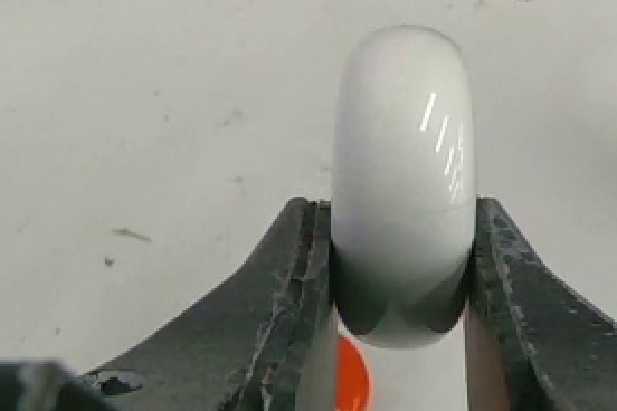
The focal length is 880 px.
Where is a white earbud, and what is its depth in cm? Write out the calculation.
Location: (401, 182)
Edges: (403, 27), (403, 347)
Size in pixels = 347 - 27 = 320 px
Physical size ≈ 4.6 cm
Distance = focal length × physical size / size in pixels = 880 × 4.6 / 320 = 12.6 cm
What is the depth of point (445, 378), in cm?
35.6
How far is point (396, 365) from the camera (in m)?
0.353
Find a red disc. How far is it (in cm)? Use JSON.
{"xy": [356, 371], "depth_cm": 32.3}
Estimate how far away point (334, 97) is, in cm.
45.8
